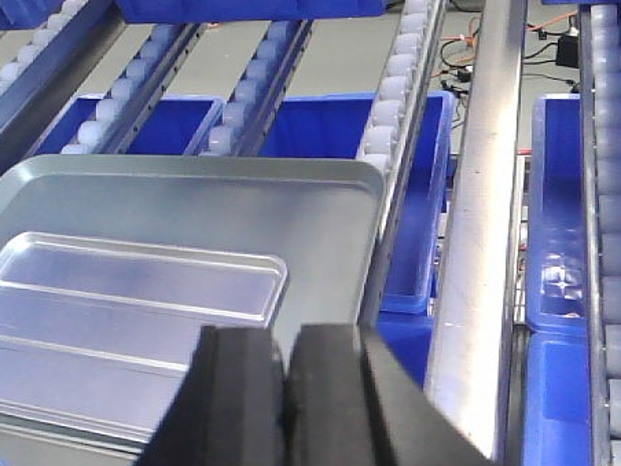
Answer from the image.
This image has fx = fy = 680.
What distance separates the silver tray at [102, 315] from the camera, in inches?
18.7 in
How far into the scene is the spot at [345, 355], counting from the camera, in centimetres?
10.7 cm
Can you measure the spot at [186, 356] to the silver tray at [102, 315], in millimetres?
79 mm
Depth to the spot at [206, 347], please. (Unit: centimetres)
10.6 cm
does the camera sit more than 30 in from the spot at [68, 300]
no
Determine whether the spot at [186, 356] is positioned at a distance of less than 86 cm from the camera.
yes
